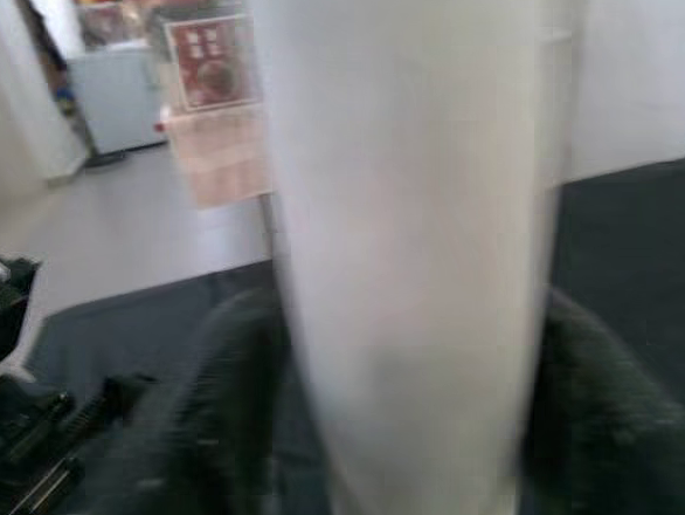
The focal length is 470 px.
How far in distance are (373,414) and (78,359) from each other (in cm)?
35.0

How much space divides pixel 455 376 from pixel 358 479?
2.6 centimetres

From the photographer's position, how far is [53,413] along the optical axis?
20.6 cm

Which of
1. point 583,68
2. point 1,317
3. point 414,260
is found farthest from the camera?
point 583,68

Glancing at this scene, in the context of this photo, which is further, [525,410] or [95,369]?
[95,369]

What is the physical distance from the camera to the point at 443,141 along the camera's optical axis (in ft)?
0.167

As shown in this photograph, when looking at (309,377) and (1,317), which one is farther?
(1,317)

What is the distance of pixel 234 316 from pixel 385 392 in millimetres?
26

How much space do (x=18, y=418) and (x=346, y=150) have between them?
0.685 feet

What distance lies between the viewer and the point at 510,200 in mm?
54

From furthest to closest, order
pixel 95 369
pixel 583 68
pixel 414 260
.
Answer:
pixel 583 68, pixel 95 369, pixel 414 260

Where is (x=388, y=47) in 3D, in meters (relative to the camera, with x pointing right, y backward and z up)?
(0.005, -0.048, 0.022)

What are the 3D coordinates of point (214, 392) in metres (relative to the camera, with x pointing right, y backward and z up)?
(-0.017, -0.064, -0.018)

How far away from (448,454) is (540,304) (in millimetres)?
24

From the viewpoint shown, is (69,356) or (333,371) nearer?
(333,371)

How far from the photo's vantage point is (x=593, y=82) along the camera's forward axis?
842 millimetres

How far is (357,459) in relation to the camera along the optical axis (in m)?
0.072

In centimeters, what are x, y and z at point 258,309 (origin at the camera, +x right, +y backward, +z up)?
(-1.3, -7.5, -0.8)

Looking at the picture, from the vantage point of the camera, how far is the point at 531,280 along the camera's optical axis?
0.198 feet

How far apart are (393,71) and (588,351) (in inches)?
1.77

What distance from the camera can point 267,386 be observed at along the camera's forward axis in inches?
2.74

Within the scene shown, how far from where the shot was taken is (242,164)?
88.6cm

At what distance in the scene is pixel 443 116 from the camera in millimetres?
50
